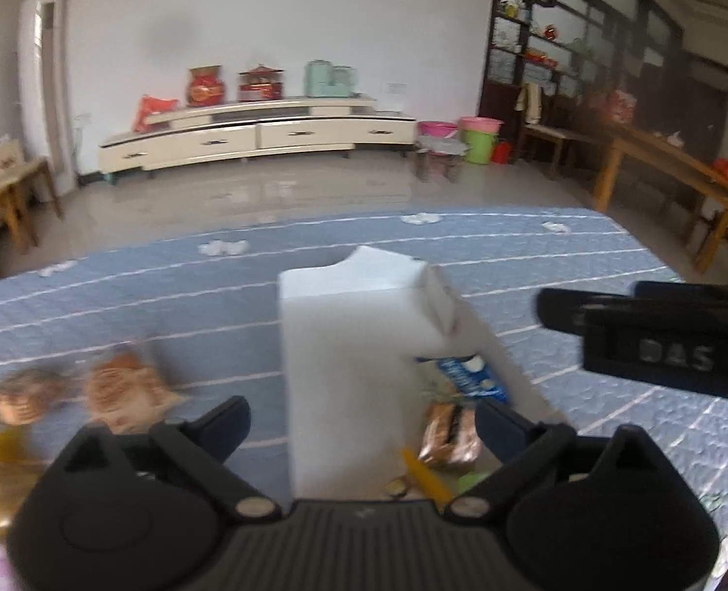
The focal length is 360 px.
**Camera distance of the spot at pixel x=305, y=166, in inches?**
90.2 in

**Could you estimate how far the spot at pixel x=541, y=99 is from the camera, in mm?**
2664 mm

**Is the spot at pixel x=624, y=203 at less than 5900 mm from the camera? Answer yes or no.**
Yes

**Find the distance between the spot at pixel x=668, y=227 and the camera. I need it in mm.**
2407 mm

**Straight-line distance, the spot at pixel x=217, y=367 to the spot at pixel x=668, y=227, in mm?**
3627 mm

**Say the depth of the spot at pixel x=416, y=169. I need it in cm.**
222.1 cm

